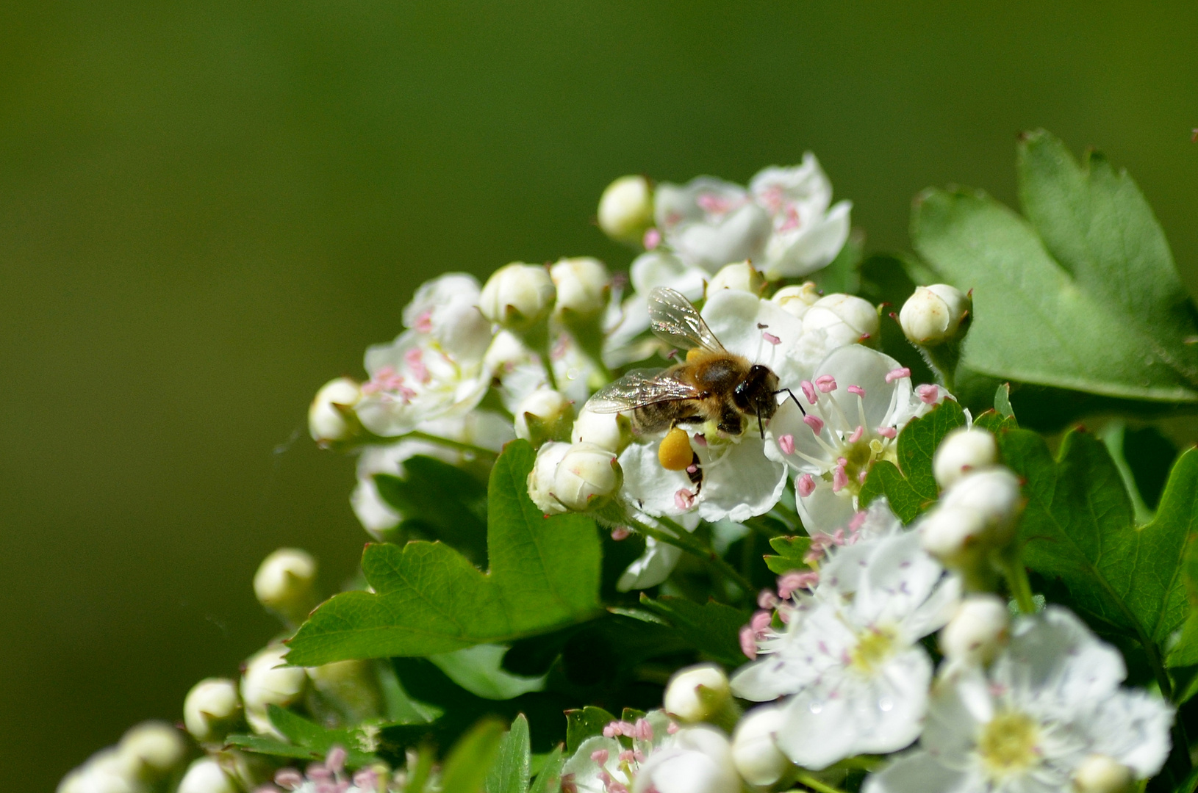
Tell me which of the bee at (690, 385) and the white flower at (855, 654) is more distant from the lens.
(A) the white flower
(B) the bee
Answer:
B
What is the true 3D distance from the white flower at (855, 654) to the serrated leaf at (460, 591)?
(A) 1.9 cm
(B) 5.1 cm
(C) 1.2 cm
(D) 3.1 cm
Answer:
D
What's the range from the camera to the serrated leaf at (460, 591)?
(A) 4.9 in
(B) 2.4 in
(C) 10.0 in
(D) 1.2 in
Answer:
A
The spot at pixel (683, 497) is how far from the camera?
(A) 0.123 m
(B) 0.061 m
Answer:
A
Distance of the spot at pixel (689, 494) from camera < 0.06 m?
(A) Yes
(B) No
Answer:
B
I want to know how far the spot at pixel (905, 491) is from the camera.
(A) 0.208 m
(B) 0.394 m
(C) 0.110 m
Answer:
C
